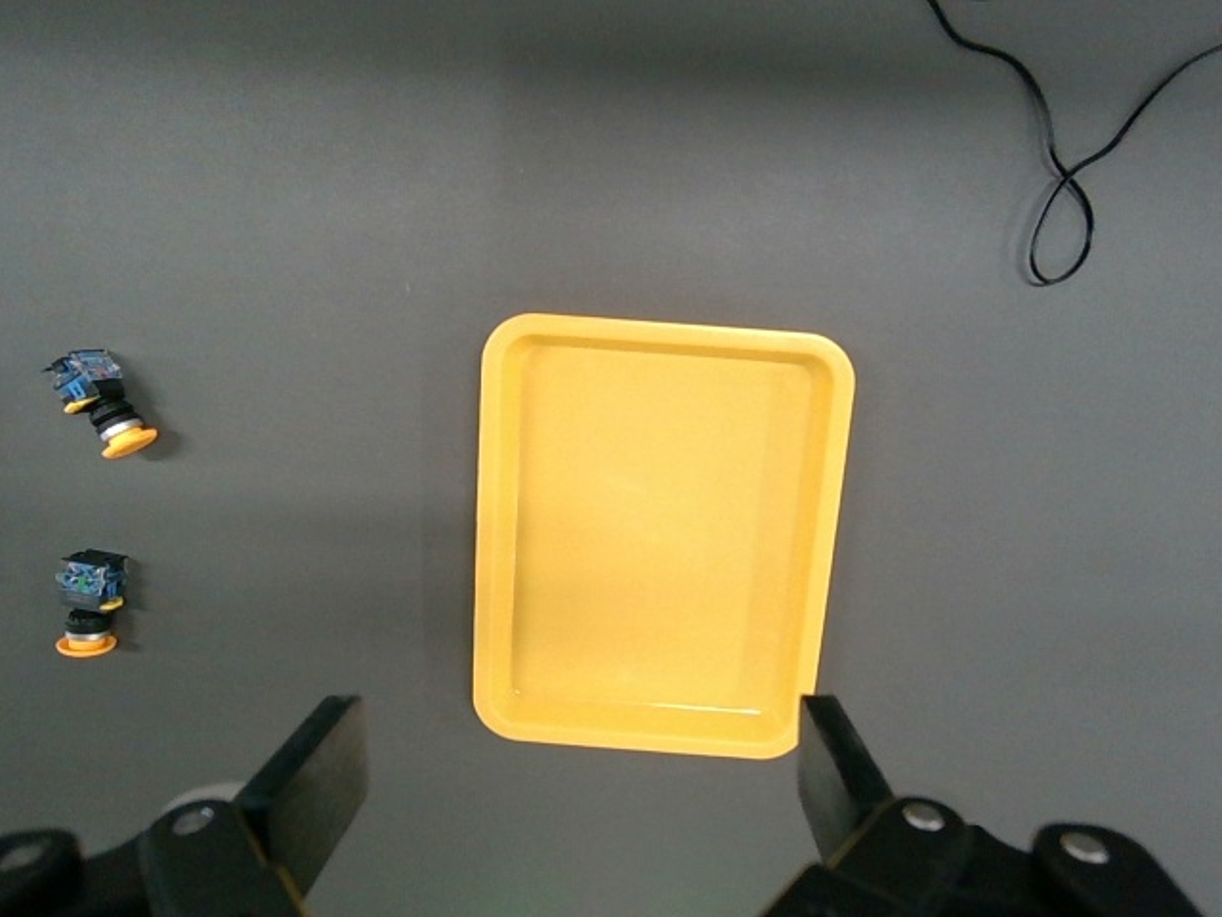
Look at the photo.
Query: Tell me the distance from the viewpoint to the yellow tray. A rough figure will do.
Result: 0.56 meters
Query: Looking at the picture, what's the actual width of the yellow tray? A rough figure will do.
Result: 0.26 meters
